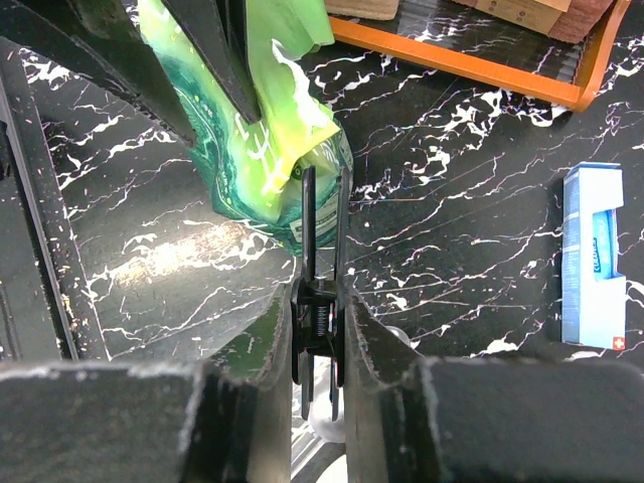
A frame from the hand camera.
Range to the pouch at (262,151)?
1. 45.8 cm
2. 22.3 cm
2
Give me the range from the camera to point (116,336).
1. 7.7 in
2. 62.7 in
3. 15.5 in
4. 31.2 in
3
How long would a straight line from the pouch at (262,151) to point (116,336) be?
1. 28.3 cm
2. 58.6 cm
1
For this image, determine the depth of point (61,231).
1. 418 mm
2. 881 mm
1
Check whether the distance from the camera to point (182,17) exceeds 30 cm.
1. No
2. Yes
1
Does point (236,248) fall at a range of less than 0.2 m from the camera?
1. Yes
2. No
2
